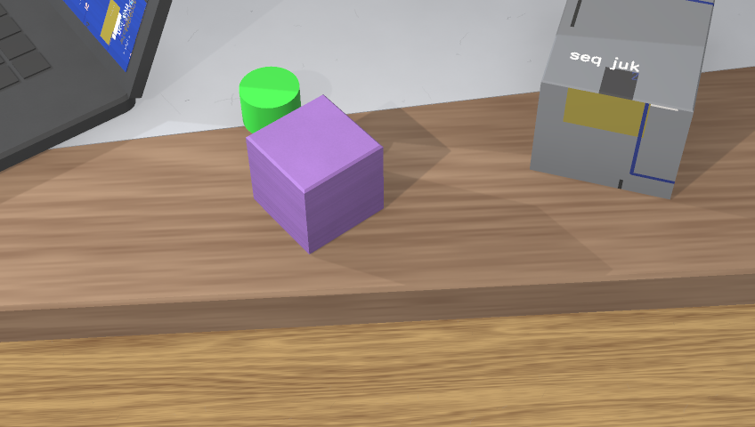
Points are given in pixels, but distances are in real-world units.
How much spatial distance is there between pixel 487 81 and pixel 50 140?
0.790 ft

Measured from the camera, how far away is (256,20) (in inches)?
27.70

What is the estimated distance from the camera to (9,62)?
2.176ft

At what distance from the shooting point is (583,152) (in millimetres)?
601

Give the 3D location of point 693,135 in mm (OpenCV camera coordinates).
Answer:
(170, -42, 639)

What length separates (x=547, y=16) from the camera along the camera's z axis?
0.703 metres

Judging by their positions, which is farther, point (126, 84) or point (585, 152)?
point (126, 84)

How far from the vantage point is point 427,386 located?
1332mm

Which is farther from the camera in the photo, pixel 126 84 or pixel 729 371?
pixel 729 371

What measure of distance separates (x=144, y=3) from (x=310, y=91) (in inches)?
4.04

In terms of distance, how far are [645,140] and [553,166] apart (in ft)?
0.176

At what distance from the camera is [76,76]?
2.151ft

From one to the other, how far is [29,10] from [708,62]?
0.393 metres

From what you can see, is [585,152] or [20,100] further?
[20,100]

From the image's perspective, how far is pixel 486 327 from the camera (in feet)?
4.537

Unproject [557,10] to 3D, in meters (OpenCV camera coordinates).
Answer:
(0.107, -0.121, 0.707)

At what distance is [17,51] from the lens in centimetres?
66.8
